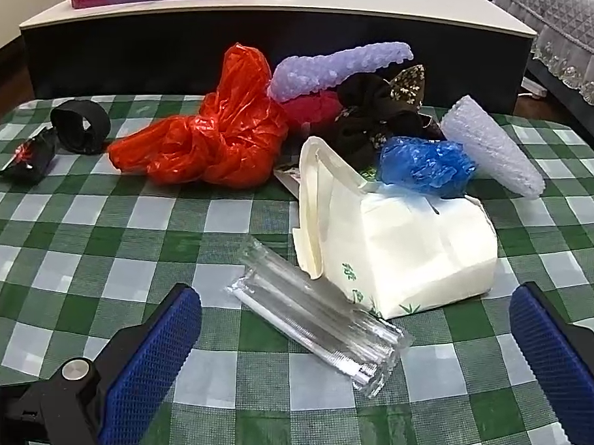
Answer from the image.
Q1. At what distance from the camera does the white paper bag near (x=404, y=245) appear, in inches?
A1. Maybe 9.2 inches.

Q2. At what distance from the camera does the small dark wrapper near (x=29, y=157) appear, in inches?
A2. Maybe 10.0 inches.

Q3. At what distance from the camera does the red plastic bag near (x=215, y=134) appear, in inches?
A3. Maybe 10.1 inches.

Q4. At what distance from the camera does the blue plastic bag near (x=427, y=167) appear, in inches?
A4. Maybe 9.4 inches.

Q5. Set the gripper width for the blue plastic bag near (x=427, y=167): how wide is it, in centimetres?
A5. Roughly 3.5 centimetres.

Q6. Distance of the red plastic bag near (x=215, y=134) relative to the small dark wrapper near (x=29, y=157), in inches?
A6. 7.2 inches

